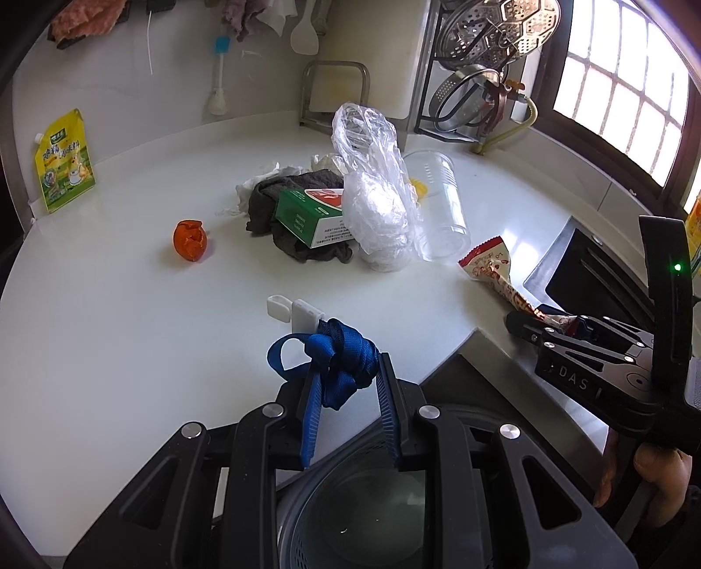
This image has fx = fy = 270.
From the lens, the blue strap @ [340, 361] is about 107 millimetres away.
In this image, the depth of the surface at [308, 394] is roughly 89 millimetres.
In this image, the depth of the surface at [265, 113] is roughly 489 millimetres.
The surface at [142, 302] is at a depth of 163 millimetres.
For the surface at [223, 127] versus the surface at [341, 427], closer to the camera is the surface at [341, 427].
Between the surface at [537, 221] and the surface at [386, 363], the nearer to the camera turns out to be the surface at [386, 363].
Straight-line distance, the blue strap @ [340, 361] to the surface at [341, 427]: 50 millimetres.
